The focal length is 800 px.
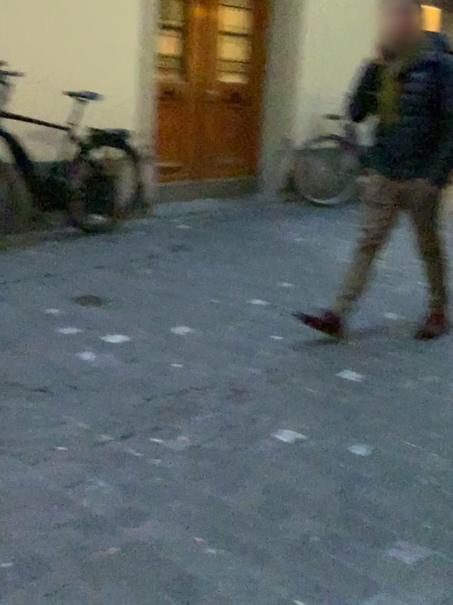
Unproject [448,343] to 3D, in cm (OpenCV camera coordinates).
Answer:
(109, 20, 397)

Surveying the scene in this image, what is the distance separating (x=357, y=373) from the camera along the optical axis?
353cm

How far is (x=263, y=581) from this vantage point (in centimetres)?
208

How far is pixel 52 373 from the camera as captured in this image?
3.39m

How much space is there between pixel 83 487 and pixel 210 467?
0.42 m

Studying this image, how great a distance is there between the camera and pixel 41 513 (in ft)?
7.77

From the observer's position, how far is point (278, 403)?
3.18m

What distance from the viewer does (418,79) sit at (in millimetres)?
3644

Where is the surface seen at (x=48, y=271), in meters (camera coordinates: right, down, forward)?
(-1.06, -0.18, 4.78)

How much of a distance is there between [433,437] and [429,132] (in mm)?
1557

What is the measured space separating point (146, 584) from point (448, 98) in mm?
2678

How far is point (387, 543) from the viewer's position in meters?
2.25

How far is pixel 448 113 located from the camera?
12.4 feet

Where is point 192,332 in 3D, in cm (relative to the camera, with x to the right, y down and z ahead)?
(-17, 14, 396)

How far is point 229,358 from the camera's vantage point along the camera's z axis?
3650mm
